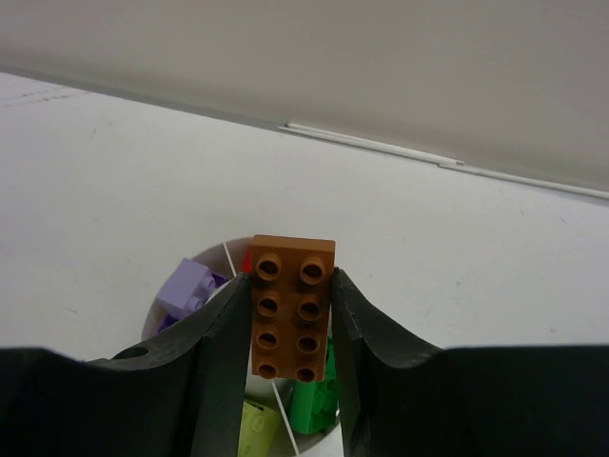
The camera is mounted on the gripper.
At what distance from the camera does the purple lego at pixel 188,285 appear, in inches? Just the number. 9.2
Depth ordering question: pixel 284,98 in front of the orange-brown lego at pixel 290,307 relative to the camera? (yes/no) no
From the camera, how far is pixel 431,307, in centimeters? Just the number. 35.2
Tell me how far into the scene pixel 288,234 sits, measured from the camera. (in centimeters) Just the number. 38.8
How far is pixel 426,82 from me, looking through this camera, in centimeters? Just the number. 39.9
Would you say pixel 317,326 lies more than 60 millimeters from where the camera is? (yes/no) yes
